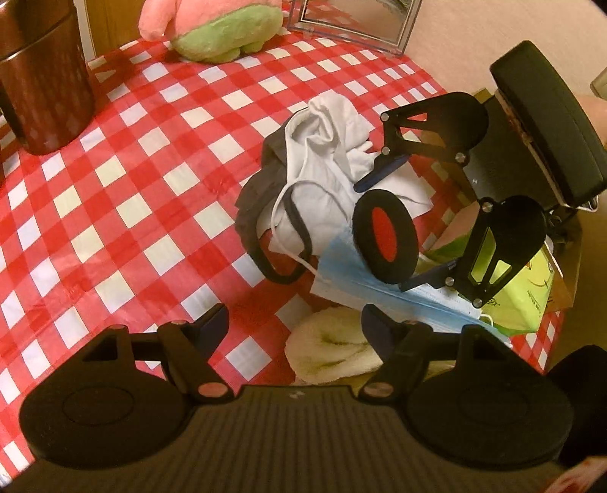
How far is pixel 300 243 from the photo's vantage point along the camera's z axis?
19.1 centimetres

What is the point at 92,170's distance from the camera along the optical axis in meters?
0.224

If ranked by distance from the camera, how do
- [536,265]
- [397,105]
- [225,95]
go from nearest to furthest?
[536,265], [225,95], [397,105]

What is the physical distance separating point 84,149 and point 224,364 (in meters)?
0.260

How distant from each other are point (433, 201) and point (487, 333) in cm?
26.6

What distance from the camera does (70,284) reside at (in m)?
0.184

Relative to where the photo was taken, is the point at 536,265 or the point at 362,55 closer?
the point at 536,265

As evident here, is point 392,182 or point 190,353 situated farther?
point 392,182

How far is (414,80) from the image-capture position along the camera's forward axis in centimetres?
41.1

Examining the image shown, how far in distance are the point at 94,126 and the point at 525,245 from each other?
1.368 ft

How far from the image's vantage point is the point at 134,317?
0.637 ft

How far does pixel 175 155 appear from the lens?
0.828 ft

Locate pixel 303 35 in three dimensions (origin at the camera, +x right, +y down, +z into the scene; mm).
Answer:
(10, -338, 378)

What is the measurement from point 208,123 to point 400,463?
0.310 metres

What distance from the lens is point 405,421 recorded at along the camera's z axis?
48 millimetres

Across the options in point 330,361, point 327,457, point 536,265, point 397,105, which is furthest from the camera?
point 397,105

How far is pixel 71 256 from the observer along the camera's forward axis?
0.629 ft

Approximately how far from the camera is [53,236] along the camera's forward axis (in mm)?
191

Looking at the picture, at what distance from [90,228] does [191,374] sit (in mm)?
215

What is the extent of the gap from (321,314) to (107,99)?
33.5cm

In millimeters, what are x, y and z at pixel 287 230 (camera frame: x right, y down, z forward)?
(-6, -7, 186)

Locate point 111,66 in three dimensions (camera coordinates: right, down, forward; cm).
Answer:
(-25.2, -23.6, 26.9)

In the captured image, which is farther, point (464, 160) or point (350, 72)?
point (350, 72)
